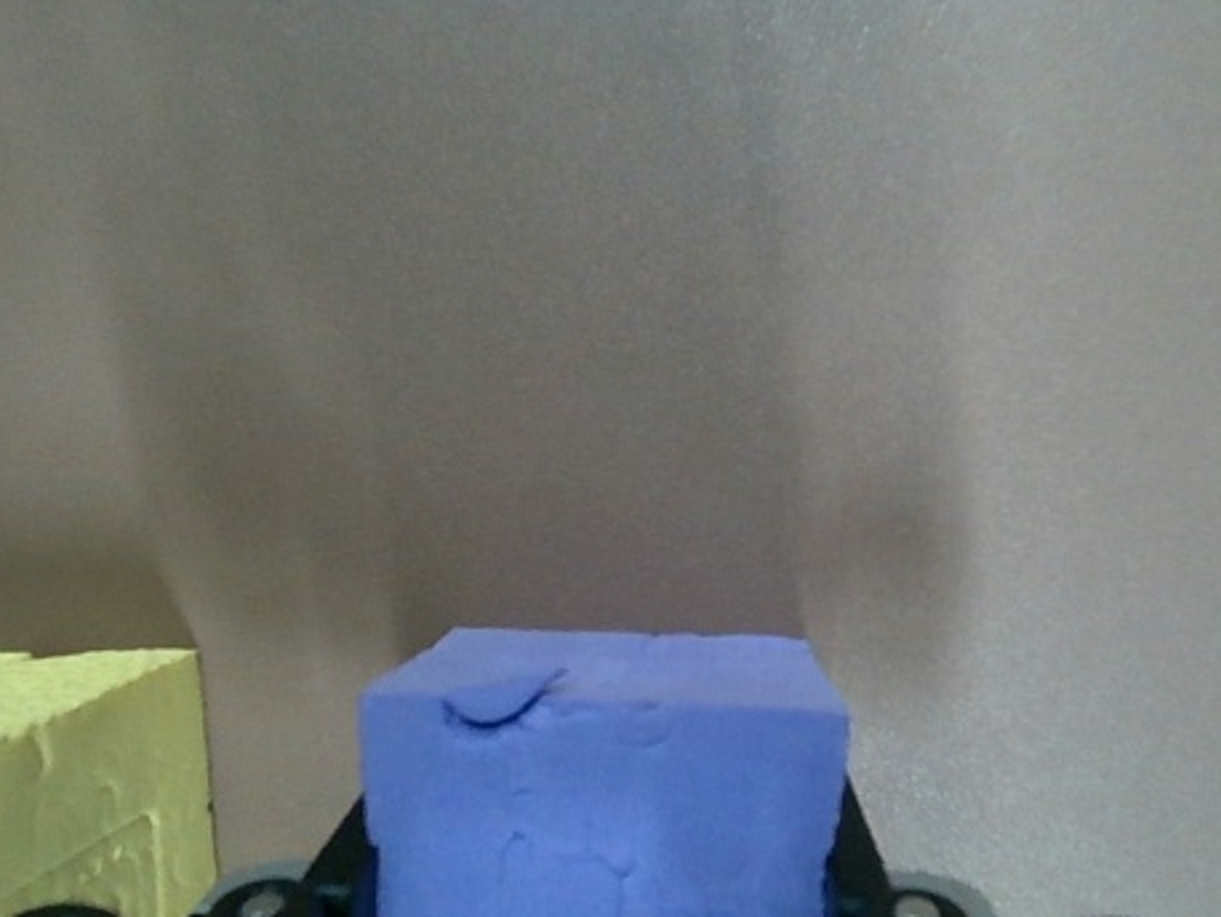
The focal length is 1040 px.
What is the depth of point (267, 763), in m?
0.190
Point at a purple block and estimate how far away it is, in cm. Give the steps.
Pixel: (603, 806)
Endpoints: (382, 857), (825, 857)
Size in the image = 825 - 382 = 443 px
Real size: about 5.3 cm
Depth = focal length * real size / size in the image = 1040 * 5.3 / 443 = 12.4 cm
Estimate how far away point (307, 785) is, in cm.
18.9
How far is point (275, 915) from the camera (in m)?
0.112
